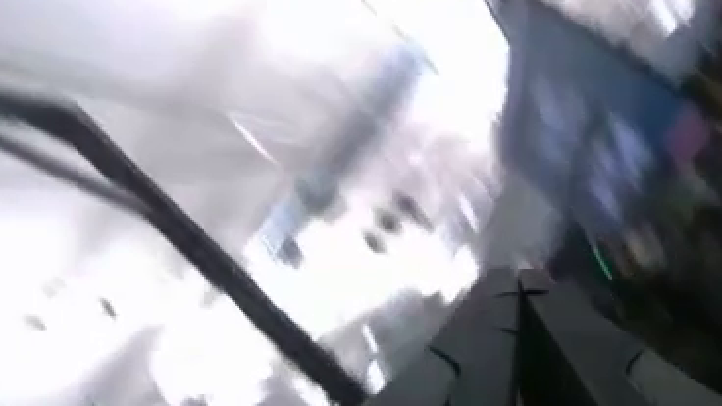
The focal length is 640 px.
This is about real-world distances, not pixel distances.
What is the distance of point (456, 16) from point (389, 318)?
257.0 cm

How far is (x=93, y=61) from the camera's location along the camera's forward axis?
267.9 centimetres

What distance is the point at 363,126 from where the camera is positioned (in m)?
3.766

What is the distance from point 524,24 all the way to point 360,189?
9.872ft

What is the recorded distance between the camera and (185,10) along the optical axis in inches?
107.77

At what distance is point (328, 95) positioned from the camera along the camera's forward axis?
11.418 ft

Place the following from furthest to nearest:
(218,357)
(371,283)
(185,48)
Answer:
(371,283), (218,357), (185,48)

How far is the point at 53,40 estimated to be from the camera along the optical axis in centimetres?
252.6

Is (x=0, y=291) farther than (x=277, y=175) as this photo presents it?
No

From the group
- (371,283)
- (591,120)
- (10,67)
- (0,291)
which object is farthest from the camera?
(371,283)

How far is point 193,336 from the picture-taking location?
4.106 meters

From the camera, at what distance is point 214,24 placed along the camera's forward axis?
2.853m

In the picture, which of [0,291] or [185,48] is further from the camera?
[0,291]

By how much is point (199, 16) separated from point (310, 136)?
101.5 centimetres

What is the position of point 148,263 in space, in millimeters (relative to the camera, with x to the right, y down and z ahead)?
(-1139, 328, 3679)

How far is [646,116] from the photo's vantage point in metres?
1.038

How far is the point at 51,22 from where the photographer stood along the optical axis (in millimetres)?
2473

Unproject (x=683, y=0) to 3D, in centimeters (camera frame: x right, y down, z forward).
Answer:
(210.3, -132.3, 381.9)

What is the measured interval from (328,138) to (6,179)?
1.559m

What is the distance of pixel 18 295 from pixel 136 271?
0.567 m

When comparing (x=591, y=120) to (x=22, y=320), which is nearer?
(x=591, y=120)

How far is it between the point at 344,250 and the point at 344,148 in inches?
35.37

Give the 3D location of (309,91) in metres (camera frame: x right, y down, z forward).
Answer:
(-0.259, -0.591, 3.394)
